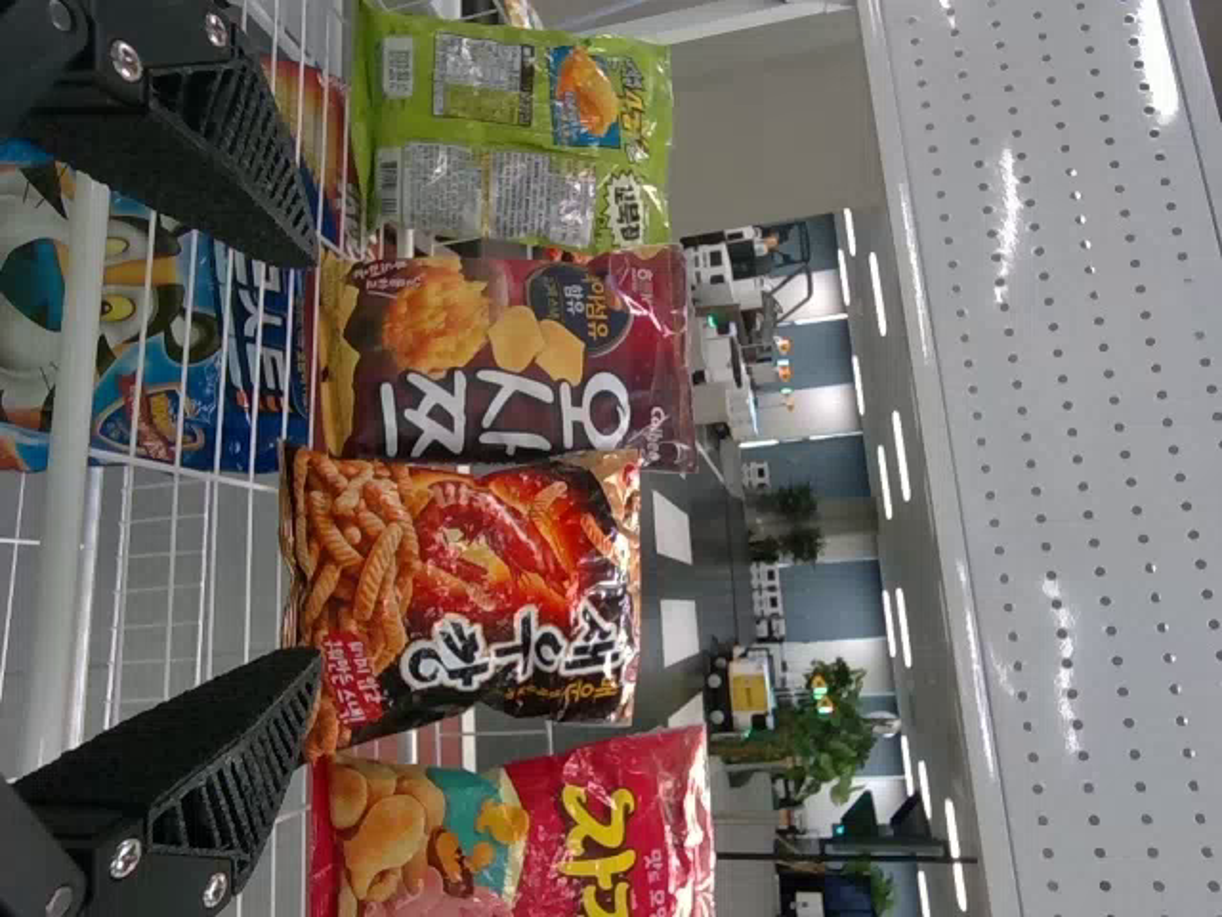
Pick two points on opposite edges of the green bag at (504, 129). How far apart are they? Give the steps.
Real span ≈ 21.7 cm
Opposite edges: (354, 114), (669, 147)
Span in pixels = √((669 − 354)² + (147 − 114)²) = 317 px
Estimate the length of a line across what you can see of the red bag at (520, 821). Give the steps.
Real span ≈ 22.4 cm
Opposite edges: (312, 821), (711, 821)
Span in pixels = 711 − 312 = 399 px
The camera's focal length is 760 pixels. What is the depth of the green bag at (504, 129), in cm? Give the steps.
Depth = focal length × real span / span in pixels = 760 × 21.7 / 317 = 52.0 cm
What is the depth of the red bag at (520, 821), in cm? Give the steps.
Depth = focal length × real span / span in pixels = 760 × 22.4 / 399 = 42.7 cm
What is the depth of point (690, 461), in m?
0.505
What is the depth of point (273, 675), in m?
0.144
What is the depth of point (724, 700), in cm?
639.2
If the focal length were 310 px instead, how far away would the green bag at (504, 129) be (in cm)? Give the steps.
Depth = focal length × real span / span in pixels = 310 × 21.7 / 317 = 21.2 cm
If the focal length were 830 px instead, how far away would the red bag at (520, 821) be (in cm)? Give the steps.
Depth = focal length × real span / span in pixels = 830 × 22.4 / 399 = 46.6 cm
